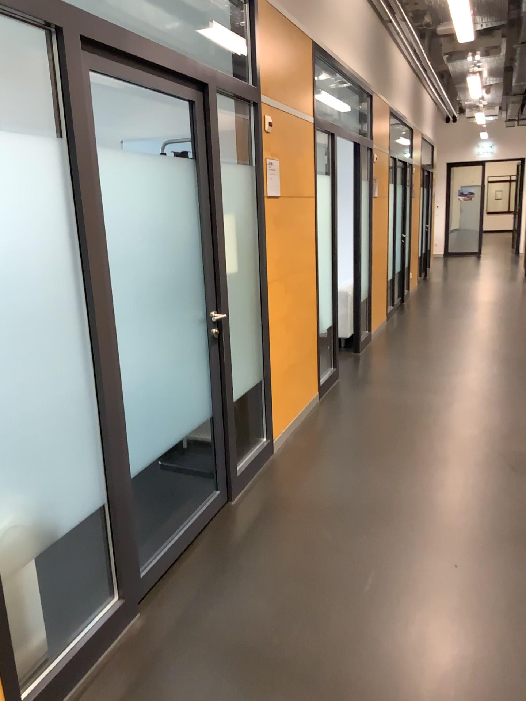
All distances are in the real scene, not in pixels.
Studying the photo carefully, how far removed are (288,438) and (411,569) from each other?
1.60 meters

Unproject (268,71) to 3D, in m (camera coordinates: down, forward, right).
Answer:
(-1.56, 3.36, 0.04)

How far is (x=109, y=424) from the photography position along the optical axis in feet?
6.74

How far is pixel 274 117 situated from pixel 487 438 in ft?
7.89

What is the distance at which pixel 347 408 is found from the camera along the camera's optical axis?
14.7ft

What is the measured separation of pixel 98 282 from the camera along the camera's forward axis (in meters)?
1.96

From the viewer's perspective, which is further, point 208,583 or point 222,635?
point 208,583

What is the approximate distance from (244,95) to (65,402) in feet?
6.38

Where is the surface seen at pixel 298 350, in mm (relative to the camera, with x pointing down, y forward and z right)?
(55, 4172, 263)

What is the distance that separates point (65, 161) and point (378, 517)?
2.13 meters

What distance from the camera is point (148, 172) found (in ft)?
7.46

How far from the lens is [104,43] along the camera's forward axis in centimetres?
200

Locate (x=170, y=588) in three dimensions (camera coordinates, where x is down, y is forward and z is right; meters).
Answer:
(1.01, 2.39, -0.38)

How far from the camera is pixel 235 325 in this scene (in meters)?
3.19

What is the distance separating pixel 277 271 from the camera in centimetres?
365

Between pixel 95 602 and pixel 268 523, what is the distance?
2.98ft

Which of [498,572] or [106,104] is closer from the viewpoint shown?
[498,572]

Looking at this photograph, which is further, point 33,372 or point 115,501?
point 115,501

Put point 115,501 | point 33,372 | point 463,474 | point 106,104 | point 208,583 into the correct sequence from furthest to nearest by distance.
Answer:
1. point 106,104
2. point 463,474
3. point 208,583
4. point 115,501
5. point 33,372

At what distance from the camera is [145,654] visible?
2.05 metres

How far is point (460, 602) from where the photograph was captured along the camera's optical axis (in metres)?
2.25

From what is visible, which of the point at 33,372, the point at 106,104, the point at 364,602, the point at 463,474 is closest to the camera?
the point at 33,372

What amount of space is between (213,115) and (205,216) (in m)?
0.51
